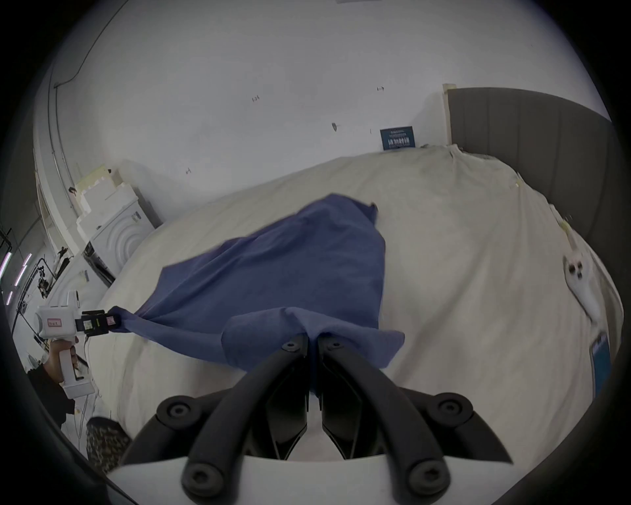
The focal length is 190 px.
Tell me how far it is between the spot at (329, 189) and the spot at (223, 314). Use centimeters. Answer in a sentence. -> They're about 45.6cm apart.
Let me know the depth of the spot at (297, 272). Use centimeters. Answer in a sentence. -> I'd estimate 29.8cm.
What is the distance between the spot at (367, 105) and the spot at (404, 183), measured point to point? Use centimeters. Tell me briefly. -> Roughly 57.4cm.
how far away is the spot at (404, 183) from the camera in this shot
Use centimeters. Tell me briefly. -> About 45.5cm from the camera.
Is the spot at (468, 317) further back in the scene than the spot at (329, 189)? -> No
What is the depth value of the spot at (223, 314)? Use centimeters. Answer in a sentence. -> The depth is 27.1cm.
